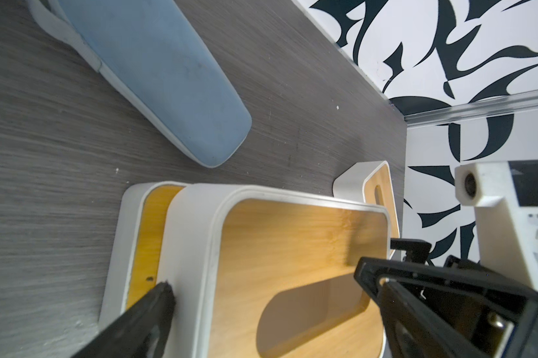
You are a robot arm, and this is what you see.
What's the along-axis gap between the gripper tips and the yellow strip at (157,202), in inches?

1.6

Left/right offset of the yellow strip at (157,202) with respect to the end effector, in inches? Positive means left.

+2.6

